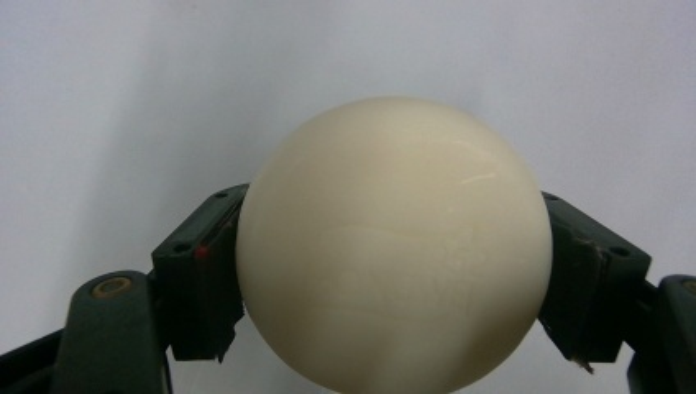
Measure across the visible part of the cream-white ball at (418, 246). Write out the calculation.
Actual size ≈ 6.7 cm
Edges: (237, 246), (550, 246)
Size in pixels = 550 − 237 = 313 px
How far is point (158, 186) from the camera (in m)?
0.153
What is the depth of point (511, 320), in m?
0.073
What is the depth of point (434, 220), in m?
0.067
